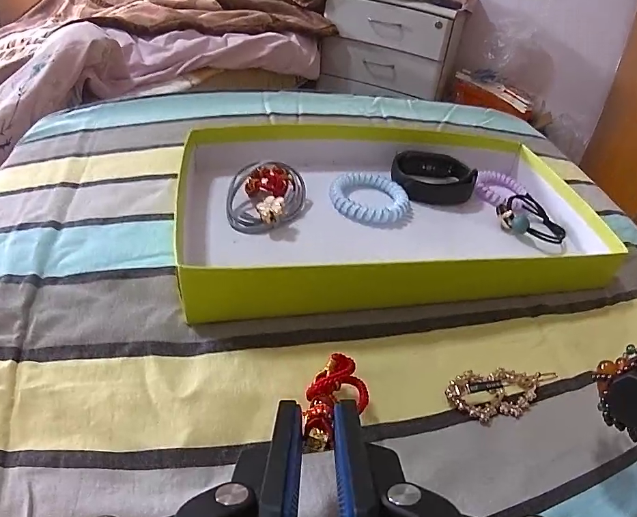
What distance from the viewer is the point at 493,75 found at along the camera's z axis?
1.398 metres

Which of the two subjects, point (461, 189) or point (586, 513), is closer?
point (586, 513)

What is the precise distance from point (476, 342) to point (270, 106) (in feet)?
0.986

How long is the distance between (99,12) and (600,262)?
1.760 metres

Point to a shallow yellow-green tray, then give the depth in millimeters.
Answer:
(394, 288), 197 millimeters

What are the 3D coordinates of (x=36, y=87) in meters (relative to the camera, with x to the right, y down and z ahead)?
(-0.416, -0.268, 0.486)

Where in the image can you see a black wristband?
[431, 179]

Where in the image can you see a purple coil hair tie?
(496, 185)

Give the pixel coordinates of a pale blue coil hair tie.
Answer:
[370,199]

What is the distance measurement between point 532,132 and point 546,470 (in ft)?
1.444

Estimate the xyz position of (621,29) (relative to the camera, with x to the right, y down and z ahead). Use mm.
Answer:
(1129, -912, 1103)

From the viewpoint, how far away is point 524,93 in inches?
55.38

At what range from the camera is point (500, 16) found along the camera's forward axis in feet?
4.275

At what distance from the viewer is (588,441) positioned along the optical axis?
15.8 centimetres

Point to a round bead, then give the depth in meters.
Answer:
(519, 222), 0.267 meters

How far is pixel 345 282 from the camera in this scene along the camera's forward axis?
0.188 meters

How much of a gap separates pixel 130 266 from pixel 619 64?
1745 mm

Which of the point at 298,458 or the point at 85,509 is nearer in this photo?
the point at 298,458

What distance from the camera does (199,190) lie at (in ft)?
0.883

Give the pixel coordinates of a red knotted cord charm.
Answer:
[330,386]

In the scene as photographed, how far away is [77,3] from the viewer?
1384mm

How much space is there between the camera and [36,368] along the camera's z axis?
154 mm

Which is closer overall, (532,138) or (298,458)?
(298,458)
